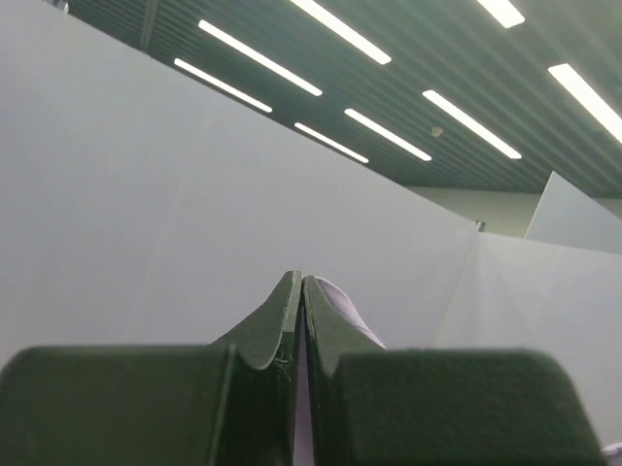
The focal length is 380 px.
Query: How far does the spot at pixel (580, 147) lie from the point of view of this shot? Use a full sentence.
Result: The camera's distance to the spot at pixel (580, 147) comes out to 3.726 meters.
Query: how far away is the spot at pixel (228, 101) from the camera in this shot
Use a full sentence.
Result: The spot at pixel (228, 101) is at a depth of 0.756 meters.
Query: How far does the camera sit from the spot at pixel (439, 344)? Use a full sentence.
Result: In camera coordinates, the spot at pixel (439, 344) has a depth of 1.109 meters.
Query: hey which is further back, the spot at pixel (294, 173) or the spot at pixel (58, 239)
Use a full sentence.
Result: Between the spot at pixel (294, 173) and the spot at pixel (58, 239), the greater distance from the camera belongs to the spot at pixel (294, 173).
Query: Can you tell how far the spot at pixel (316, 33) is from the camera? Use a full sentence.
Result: The spot at pixel (316, 33) lies at roughly 3.412 meters from the camera.
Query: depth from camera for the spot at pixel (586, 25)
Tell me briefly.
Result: The spot at pixel (586, 25) sits 2.541 meters from the camera.
